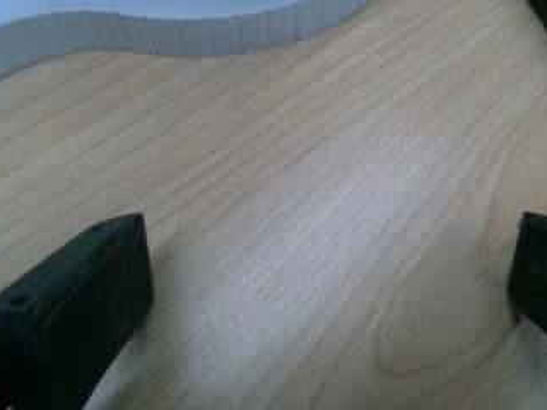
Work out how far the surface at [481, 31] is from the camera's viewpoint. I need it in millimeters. about 134 millimeters
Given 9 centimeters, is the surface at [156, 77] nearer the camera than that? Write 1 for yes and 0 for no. 0
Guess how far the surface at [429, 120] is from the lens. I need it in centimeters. about 11.7 centimeters
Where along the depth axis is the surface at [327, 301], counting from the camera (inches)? about 3.7 inches
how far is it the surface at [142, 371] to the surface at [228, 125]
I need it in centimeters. about 7.3 centimeters
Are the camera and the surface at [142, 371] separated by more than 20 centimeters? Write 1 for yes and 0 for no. 0
